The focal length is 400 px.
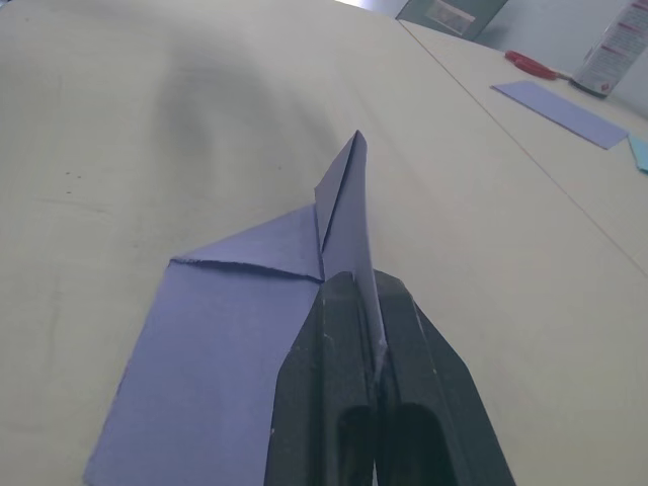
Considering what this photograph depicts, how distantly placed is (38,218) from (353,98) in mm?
226

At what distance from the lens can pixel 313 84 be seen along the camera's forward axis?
0.935ft

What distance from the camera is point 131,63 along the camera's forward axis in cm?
21.7

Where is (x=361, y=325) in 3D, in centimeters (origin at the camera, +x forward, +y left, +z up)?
(7.2, -0.7, -1.5)

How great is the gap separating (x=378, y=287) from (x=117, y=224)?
98 mm

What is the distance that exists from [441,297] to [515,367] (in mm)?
37

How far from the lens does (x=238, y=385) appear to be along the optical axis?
107 millimetres

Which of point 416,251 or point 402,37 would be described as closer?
point 416,251

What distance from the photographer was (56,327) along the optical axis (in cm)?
10.2

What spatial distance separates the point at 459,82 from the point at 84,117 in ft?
1.23

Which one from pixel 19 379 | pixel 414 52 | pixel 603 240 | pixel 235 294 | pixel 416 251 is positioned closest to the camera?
pixel 19 379

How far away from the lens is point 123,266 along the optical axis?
0.12 m

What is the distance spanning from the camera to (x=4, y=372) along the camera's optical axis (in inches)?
3.59

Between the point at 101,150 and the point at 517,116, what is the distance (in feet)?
1.28

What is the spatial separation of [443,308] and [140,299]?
111mm

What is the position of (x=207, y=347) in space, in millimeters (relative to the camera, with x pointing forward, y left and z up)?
(112, 33, -31)

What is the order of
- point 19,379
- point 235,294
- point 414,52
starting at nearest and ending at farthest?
point 19,379, point 235,294, point 414,52

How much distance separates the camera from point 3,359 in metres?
0.09

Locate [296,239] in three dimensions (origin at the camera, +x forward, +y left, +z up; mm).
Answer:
(154, 11, 0)

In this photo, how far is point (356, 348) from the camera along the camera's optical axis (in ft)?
0.22

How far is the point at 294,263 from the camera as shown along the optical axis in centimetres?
14.4

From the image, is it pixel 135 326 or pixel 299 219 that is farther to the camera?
pixel 299 219

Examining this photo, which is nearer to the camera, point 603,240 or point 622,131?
point 603,240
